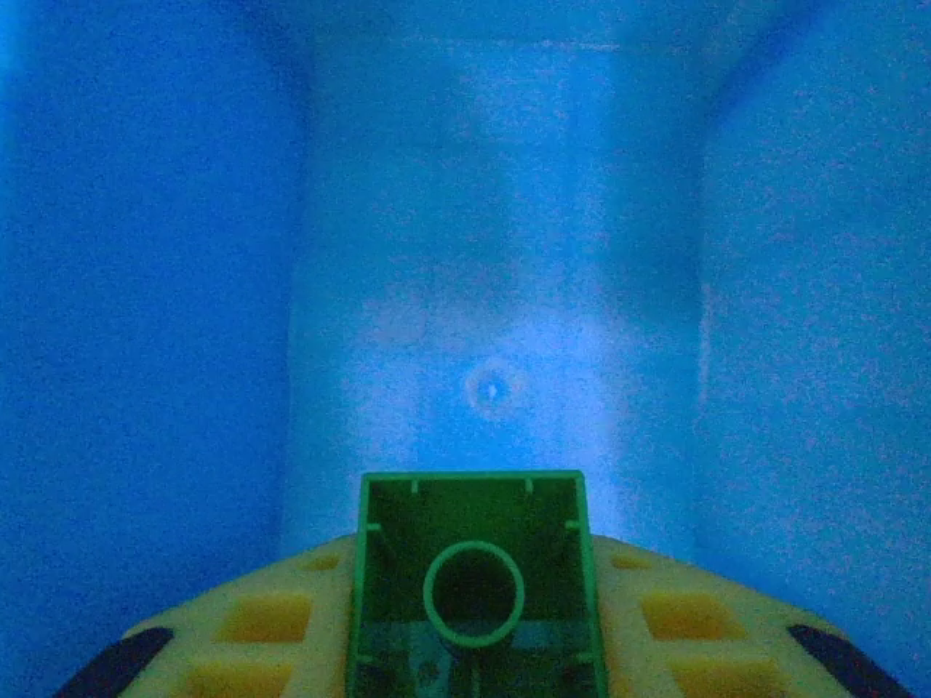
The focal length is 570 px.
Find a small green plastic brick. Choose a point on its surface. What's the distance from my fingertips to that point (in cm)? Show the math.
Where the fingertips would meet: at (476, 566), depth ≈ 9.3 cm
Small green plastic brick: at (476, 604), depth ≈ 9.3 cm
Forward = object depth − fingertip depth = 9.3 − 9.3 = 0.0 cm
Right of the fingertips ≈ 0.0 cm
Down from the fingertips ≈ 0.6 cm
Distance = √(forward² + right² + down²) = √(0.0² + 0.0² + 0.6²) = 0.6 cm
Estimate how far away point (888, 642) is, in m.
0.090
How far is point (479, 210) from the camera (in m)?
0.177
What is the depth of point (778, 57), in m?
0.131
